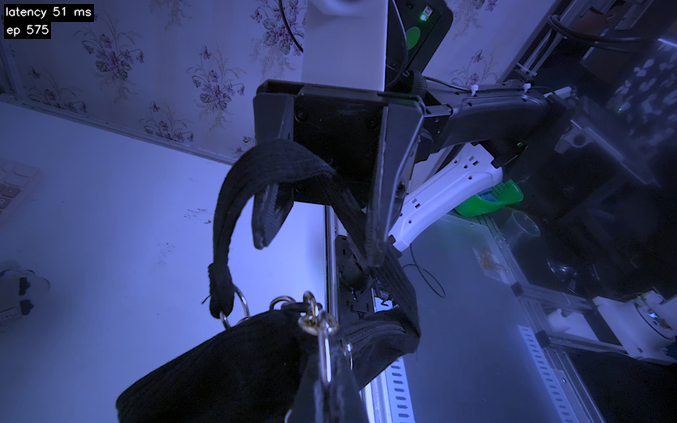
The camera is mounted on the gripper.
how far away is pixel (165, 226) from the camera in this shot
51.3 cm
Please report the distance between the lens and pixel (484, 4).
58.0 cm
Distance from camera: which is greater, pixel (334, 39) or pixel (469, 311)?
pixel (469, 311)
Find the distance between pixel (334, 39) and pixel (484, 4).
60.4 cm
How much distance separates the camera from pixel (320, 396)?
7.7 cm
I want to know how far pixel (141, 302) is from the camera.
42.1 cm
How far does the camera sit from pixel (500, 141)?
37.1 cm
